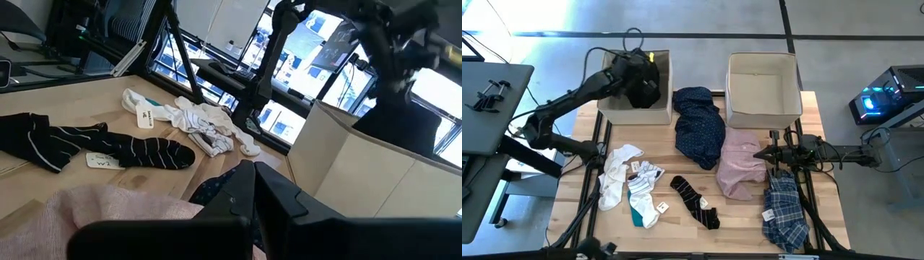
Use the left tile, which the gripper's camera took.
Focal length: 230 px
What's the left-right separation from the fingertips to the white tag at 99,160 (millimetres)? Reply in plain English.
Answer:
Measured left/right from the fingertips, the white tag at 99,160 sits 205 millimetres to the left.
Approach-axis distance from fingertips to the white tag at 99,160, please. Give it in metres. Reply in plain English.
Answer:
In the pointing direction, the distance still to close between the jaws and the white tag at 99,160 is 0.199 metres.
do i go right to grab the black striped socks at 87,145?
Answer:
no
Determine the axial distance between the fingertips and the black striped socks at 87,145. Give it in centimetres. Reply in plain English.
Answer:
The black striped socks at 87,145 lies ahead of the gripper tips, along the gripper axis, by 21.3 centimetres.
